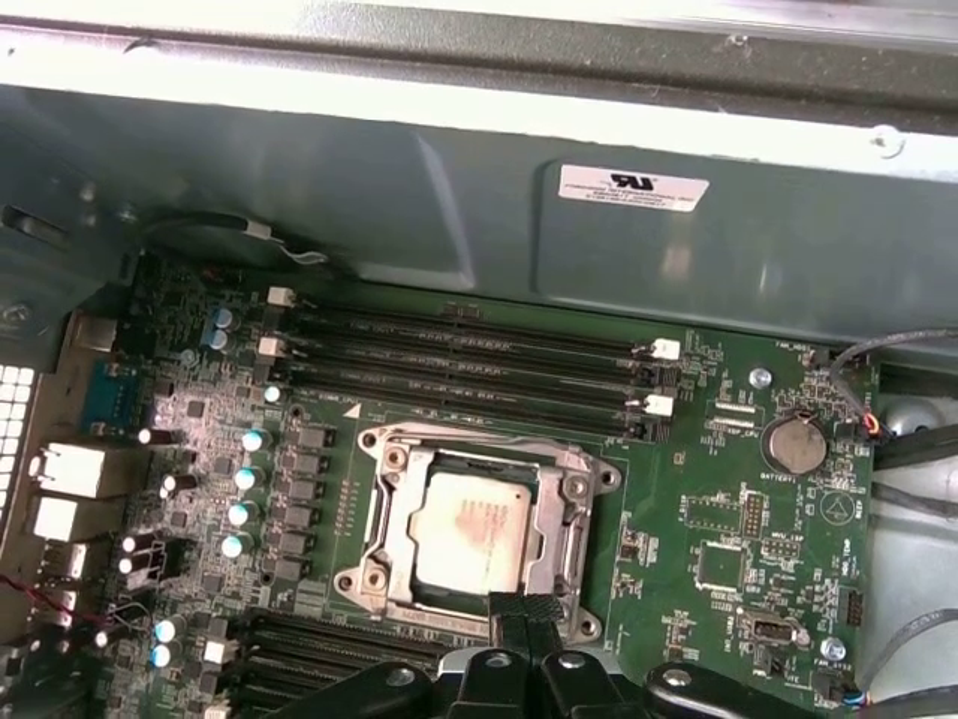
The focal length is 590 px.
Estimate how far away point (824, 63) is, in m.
0.09
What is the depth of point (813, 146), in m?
0.09
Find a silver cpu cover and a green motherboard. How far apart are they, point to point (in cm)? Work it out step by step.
Silver cpu cover: at (470, 532), depth ≈ 22.1 cm
Green motherboard: at (726, 550), depth ≈ 22.0 cm
Difference across the image ≈ 9.6 cm
Depth difference = 22.1 − 22.0 = 0.1 cm
Straight-line distance = √(difference across the image² + depth difference²) = √(9.6² + 0.1²) = 9.6 cm
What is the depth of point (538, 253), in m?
0.18
